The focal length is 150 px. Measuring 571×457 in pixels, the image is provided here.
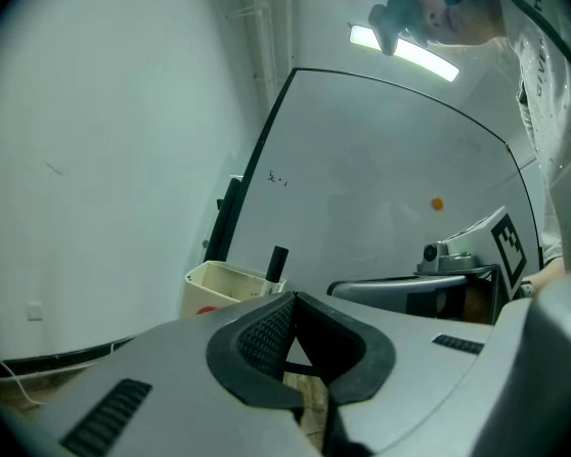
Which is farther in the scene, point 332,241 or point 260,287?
point 332,241

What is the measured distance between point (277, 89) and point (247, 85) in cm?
60.6

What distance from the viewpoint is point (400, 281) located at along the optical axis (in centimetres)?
8.8

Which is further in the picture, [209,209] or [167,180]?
[209,209]

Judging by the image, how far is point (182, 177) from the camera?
1.333 metres

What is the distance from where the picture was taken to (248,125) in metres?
2.299

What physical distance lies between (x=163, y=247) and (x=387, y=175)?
1.670 m

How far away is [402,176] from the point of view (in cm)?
28.7

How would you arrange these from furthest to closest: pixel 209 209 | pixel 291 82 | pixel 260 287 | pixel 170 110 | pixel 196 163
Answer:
pixel 209 209 → pixel 196 163 → pixel 170 110 → pixel 291 82 → pixel 260 287

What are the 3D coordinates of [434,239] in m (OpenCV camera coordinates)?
(0.312, 0.029, 0.245)

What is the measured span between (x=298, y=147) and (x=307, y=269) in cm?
26.8

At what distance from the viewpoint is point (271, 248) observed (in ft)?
0.907

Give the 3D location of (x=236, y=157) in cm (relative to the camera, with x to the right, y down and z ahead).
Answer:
(-75.0, -106.6, 216.6)

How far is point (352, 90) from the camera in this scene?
38.5cm

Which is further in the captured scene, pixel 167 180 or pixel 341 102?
pixel 167 180

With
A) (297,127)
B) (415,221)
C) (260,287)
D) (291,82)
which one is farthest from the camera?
(291,82)

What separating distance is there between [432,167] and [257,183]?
44.7cm

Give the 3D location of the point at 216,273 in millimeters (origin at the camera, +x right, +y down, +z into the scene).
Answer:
(-103, 68, 218)

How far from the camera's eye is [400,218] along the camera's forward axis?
265mm

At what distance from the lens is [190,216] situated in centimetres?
152.1

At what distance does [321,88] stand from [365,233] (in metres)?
0.504

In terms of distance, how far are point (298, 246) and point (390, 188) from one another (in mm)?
233

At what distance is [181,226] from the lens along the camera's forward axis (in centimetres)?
141.9
